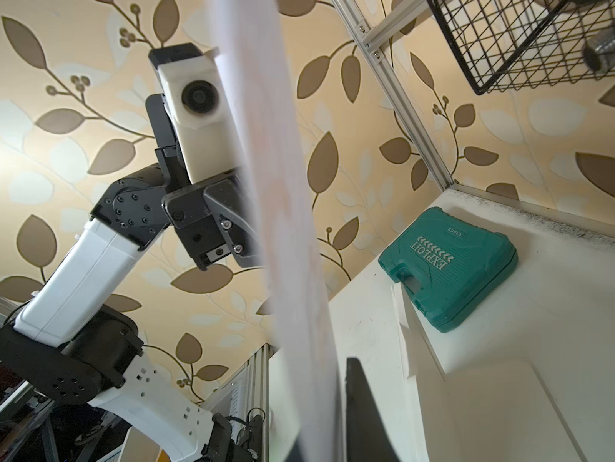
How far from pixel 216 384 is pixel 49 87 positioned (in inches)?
32.01

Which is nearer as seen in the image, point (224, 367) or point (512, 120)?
point (512, 120)

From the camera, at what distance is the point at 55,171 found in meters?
0.627

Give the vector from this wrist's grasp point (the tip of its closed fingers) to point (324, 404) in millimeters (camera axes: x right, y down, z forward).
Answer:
(-7, -5, -24)

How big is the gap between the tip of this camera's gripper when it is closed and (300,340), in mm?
45

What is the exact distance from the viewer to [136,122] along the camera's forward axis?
61.4 centimetres

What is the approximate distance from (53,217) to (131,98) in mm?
309

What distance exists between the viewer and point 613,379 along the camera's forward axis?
25.7 centimetres

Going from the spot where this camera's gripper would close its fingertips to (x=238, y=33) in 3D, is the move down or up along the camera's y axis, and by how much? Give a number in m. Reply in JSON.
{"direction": "up", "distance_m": 0.080}

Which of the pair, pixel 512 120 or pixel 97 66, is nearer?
pixel 512 120

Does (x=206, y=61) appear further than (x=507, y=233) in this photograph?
No

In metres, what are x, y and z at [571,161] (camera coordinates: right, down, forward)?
(0.413, -0.101, 0.354)

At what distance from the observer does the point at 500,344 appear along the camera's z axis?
0.363 metres

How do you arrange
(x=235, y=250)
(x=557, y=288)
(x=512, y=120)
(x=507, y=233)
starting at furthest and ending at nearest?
(x=507, y=233), (x=512, y=120), (x=557, y=288), (x=235, y=250)

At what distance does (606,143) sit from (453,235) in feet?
0.825

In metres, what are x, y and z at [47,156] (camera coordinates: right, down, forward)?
(-0.543, -0.148, 0.615)

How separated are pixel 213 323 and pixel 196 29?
691mm

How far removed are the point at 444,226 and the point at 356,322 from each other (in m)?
0.294

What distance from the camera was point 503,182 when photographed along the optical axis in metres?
0.521

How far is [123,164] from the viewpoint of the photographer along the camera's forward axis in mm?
638

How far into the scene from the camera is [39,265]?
68.3 cm

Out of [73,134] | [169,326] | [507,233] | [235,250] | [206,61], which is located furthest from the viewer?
[169,326]

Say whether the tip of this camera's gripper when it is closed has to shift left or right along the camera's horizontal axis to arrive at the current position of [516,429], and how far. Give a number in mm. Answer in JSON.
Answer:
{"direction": "right", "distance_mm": 246}

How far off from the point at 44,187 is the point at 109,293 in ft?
1.482

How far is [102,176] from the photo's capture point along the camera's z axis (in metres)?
0.641

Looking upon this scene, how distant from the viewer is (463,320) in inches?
16.79

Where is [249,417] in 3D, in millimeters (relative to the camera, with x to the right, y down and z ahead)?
(-135, 419, 653)
